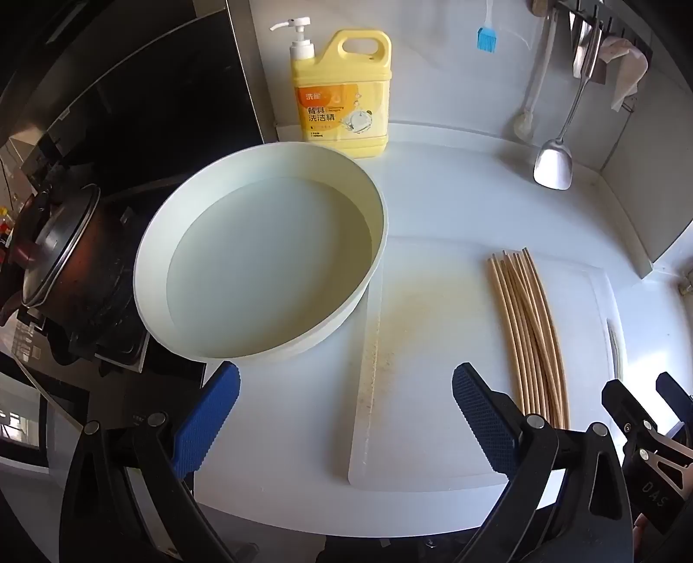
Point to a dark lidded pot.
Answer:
(59, 260)

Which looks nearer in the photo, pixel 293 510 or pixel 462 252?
pixel 293 510

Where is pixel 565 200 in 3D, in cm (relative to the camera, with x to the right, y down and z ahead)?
(42.0, -17.0, 35.8)

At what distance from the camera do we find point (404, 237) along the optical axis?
31.0cm

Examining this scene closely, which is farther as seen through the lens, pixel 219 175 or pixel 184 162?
pixel 184 162

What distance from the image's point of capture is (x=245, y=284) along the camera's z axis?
0.906 feet

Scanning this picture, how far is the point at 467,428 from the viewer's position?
20.7cm

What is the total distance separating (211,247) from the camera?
11.93 inches

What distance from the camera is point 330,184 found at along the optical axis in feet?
1.099

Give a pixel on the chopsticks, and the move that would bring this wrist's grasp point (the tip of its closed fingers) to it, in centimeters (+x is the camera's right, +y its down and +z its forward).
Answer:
(528, 332), offset (19.7, 1.2, 10.6)

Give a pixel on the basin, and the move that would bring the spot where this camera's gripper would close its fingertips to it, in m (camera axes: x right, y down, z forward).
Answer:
[260,269], offset (-0.096, -0.058, 0.153)

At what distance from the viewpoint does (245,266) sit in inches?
11.31

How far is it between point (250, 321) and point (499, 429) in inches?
9.44

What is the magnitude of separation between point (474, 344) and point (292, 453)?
20.8 cm

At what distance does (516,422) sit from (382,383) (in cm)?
17.9

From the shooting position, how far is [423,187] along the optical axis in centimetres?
36.4

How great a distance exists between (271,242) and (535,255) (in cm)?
34.4

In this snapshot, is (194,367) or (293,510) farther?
(194,367)

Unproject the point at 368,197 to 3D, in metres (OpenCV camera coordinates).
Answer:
(0.024, -0.102, 0.280)

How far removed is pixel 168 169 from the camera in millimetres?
405
